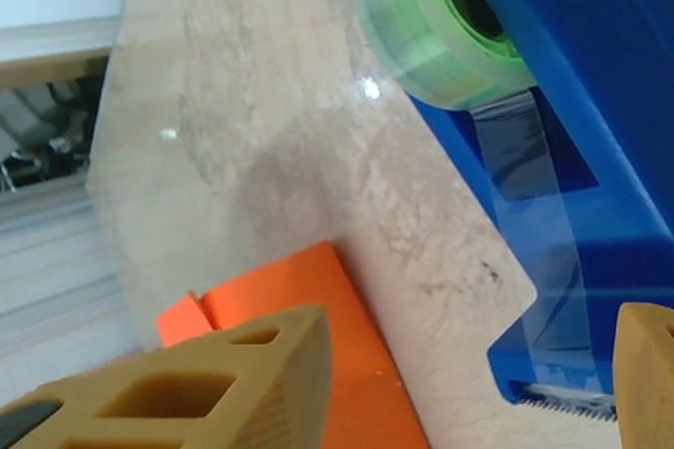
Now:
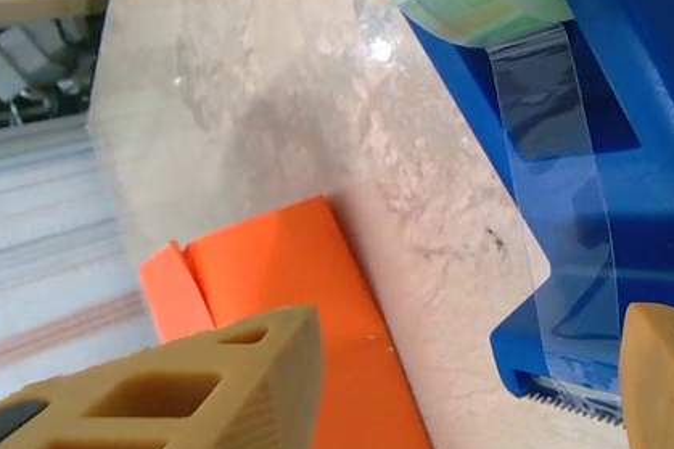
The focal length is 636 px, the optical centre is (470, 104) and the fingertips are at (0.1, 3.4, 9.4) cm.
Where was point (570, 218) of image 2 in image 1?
[547, 248]
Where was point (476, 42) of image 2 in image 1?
[460, 106]
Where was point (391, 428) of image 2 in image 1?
out of view
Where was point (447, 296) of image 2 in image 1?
[450, 328]
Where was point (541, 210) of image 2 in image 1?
[523, 242]
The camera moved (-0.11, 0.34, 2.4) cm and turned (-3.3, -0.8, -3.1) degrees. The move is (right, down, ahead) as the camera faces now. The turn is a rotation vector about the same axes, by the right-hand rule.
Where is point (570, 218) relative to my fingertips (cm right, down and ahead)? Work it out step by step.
In image 1: (547, 248)
Lens distortion: small
With the camera's turn undone = (547, 248) rotated by (3.3, 0.8, 3.1) degrees = (548, 214)
Parallax in x = 548 − 570 = -22 px
Pixels from centre = 548 − 470 = 78 px
Depth = (focal length × move right − pixels from centre × move ahead) / parallax = (636 × (-0.11) − 78 × 2.4) / (-22) = (-69.96 − 187.2) / (-22) = -257.16 / (-22) = 11.7 cm
Right of the camera = (x − centre x) × depth / focal length = (570 − 470) × 11.7 / 636 = 1.8 cm
Down from the camera = (y − centre y) × depth / focal length = (218 − 104) × 11.7 / 636 = 2.1 cm
Offset = (right, down, depth) − fingertips = (1.8, 2.1, 11.7) − (0.1, 3.4, 9.4) = (1.7, -1.3, 2.3) cm
If I closed now, would that point be between the fingertips? no
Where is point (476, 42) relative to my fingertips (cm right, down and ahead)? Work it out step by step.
In image 1: (460, 106)
Lens distortion: small
With the camera's turn undone = (460, 106) rotated by (3.3, 0.8, 3.1) degrees = (470, 69)
Parallax in y = 69 − 42 = 27 px
Pixels from centre = 69 − 104 = -35 px
Depth = (focal length × move down − pixels from centre × move ahead) / parallax = (636 × 0.34 − (-35) × 2.4) / 27 = (216.24 − (-84)) / 27 = 300.24 / 27 = 11.1 cm
Right of the camera = (x − centre x) × depth / focal length = (476 − 470) × 11.1 / 636 = 0.1 cm
Down from the camera = (y − centre y) × depth / focal length = (42 − 104) × 11.1 / 636 = -1.1 cm
Offset = (right, down, depth) − fingertips = (0.1, -1.1, 11.1) − (0.1, 3.4, 9.4) = (0.0, -4.5, 1.7) cm
If I closed now, would that point be between the fingertips? no
